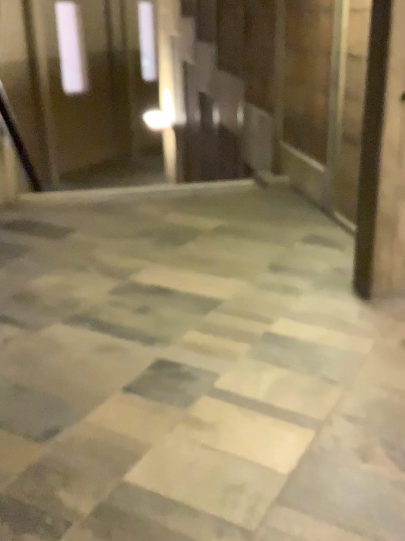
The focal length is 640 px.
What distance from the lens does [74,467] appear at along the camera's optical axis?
6.81 feet

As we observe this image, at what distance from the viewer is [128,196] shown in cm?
494

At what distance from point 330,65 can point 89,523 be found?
3275mm

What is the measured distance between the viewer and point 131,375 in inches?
102

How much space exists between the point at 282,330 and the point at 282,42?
262 cm

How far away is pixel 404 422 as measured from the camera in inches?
88.9

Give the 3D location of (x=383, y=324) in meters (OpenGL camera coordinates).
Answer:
(0.82, -0.24, -2.92)

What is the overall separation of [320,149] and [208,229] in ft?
3.25

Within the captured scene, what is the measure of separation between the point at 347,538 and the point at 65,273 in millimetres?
2220

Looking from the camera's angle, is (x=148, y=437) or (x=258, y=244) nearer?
(x=148, y=437)

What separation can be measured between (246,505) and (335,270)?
1.81 metres

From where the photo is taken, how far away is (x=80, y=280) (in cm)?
347

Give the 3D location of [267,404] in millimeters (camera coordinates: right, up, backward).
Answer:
(237, -485, -2367)

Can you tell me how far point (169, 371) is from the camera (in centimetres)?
259

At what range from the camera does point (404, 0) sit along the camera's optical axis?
2.67m

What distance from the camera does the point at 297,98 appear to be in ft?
15.1

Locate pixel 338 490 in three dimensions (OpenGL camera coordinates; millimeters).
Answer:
(407, -654, -1954)

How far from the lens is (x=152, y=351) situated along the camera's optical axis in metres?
2.75

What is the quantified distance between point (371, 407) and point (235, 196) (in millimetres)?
2741
